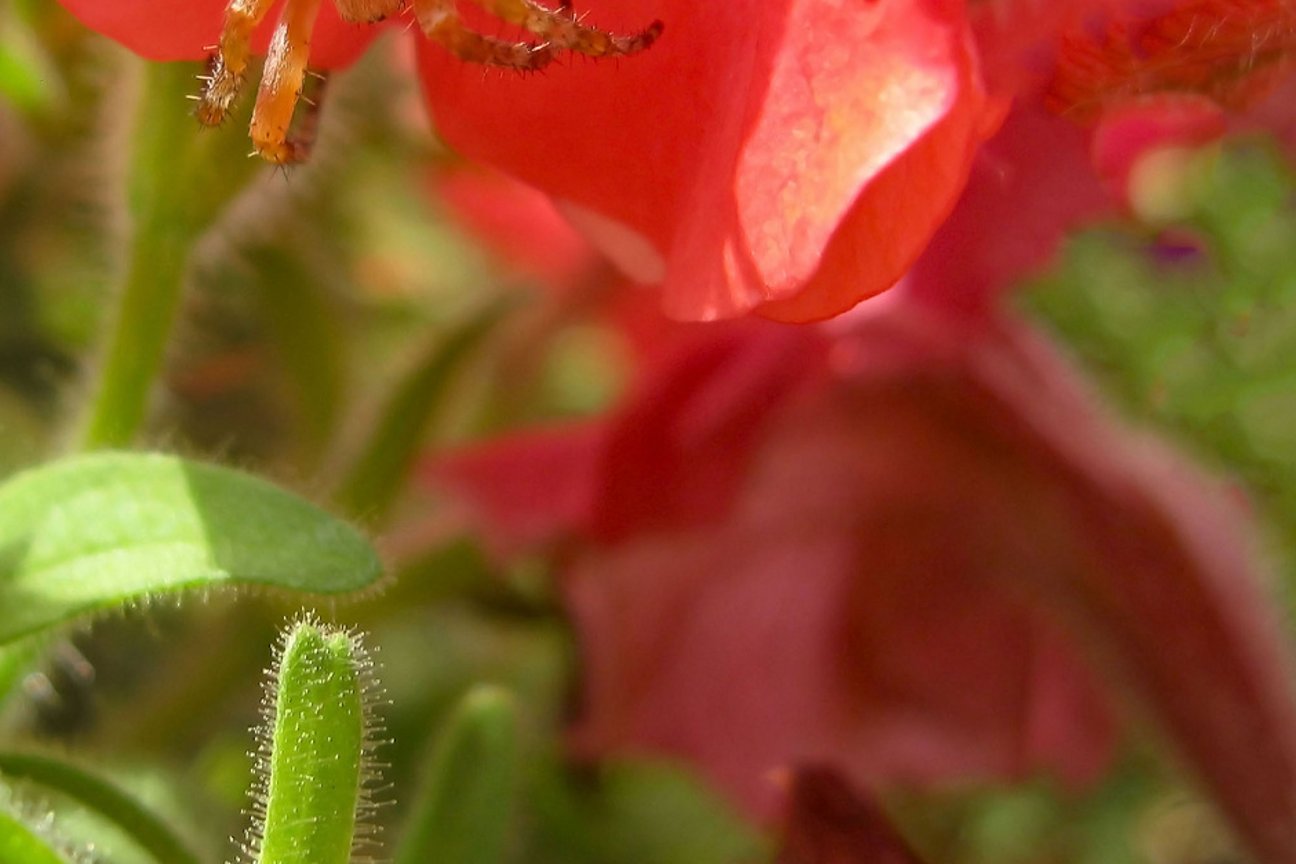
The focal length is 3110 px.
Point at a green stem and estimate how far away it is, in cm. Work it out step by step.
Pixel: (160, 243)
Endpoints: (115, 444), (197, 69)
Span in the image = √((197 - 115)² + (444 - 69)²) = 384 px
Real span ≈ 1.1 cm
Distance = focal length · real span / span in the image = 3110 · 1.1 / 384 = 8.9 cm
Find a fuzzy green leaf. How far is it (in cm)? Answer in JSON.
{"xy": [115, 551], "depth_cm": 7.3}
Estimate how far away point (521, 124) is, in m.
0.078
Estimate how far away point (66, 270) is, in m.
0.118
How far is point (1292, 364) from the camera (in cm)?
10.9
